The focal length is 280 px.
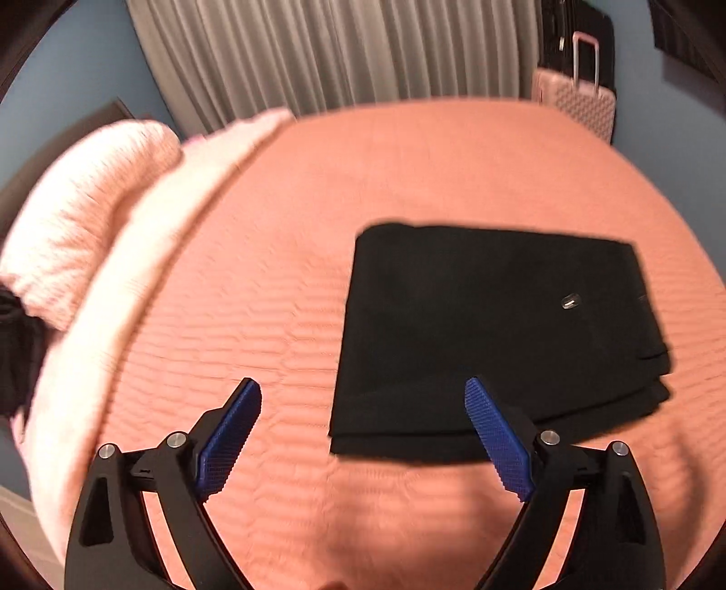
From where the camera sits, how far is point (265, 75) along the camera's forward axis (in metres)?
1.114

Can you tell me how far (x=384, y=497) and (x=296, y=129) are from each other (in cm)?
107.7

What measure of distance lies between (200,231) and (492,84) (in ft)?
5.152

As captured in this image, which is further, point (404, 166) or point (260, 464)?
point (404, 166)

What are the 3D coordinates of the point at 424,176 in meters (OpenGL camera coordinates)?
(0.121, 0.241, -0.482)

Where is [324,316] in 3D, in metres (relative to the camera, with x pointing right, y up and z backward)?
(-0.042, -0.015, -0.327)

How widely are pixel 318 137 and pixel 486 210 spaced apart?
592 millimetres

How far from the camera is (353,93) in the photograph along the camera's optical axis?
1.183 m

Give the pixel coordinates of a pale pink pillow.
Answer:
(87,213)

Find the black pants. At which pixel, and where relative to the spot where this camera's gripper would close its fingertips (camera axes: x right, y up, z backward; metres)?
(490,336), offset (0.132, 0.001, -0.130)

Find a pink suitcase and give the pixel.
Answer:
(577, 99)

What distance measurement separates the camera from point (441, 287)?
12.00 inches

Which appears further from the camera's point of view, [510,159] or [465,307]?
[510,159]

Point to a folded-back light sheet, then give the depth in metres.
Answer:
[137, 272], 0.434 metres

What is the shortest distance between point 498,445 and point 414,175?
1.667ft

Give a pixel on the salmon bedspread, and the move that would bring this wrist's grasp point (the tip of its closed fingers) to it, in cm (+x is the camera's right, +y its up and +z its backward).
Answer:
(281, 282), offset (-10.9, 6.5, -24.5)

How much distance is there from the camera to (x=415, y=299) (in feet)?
0.988

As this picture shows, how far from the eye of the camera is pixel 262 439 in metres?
0.243

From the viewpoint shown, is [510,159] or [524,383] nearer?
[524,383]

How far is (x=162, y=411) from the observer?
278 mm

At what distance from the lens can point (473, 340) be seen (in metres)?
0.262

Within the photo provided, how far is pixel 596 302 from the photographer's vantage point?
25.3cm
